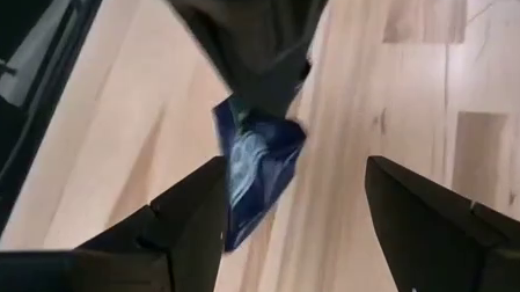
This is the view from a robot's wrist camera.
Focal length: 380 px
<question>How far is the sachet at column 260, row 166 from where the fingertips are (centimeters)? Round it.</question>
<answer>3</answer>
